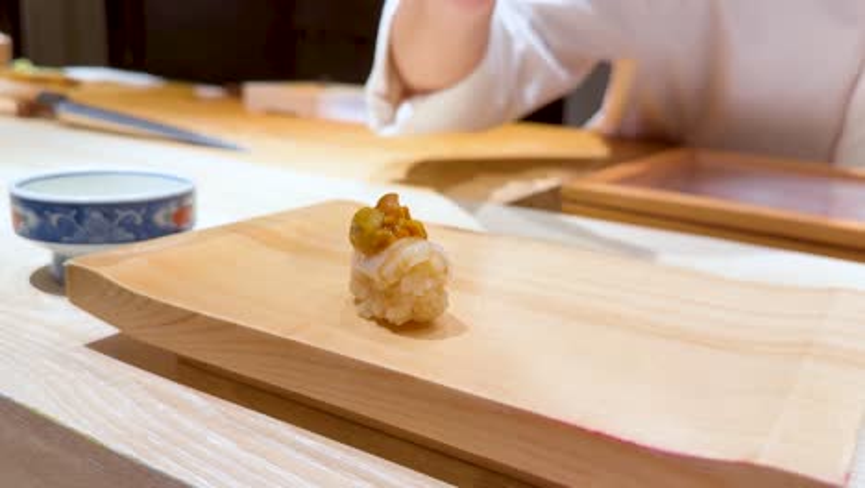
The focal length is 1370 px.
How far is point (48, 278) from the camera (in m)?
0.65
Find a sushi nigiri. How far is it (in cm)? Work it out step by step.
Position in the image: (396, 267)
Opposite edges: (376, 206), (418, 322)
Span in pixels = sqrt((418 - 376)^2 + (322 - 206)^2) = 123 px
Physical span ≈ 5.0 cm
Distance = focal length * physical span / span in pixels = 1370 * 5.0 / 123 = 55.7 cm
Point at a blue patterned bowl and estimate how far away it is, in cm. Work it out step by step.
Position in the image: (98, 209)
Opposite edges: (13, 217), (193, 202)
Span in pixels = sqrt((193 - 13)^2 + (217 - 202)^2) = 181 px
Physical span ≈ 8.2 cm
Distance = focal length * physical span / span in pixels = 1370 * 8.2 / 181 = 62.1 cm
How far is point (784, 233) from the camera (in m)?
0.76
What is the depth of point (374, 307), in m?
0.56
